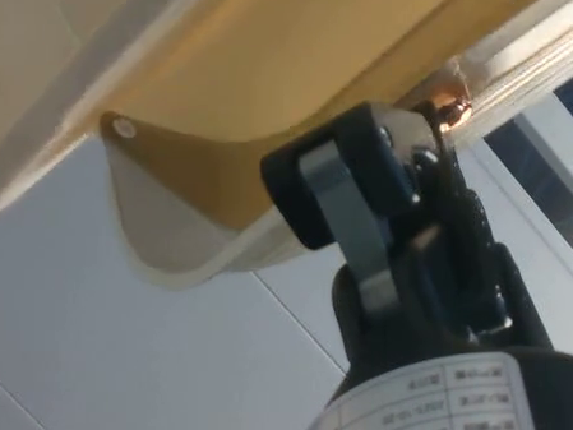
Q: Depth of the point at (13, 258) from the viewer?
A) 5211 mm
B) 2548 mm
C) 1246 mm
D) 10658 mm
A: C) 1246 mm
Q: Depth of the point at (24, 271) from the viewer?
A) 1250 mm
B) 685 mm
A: A) 1250 mm
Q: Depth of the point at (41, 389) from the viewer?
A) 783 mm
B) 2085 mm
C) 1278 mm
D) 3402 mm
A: C) 1278 mm
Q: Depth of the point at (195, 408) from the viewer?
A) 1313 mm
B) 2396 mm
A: A) 1313 mm
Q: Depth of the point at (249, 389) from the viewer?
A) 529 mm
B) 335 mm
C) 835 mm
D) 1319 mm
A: D) 1319 mm
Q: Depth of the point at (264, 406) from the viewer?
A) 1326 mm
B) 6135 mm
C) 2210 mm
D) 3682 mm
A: A) 1326 mm
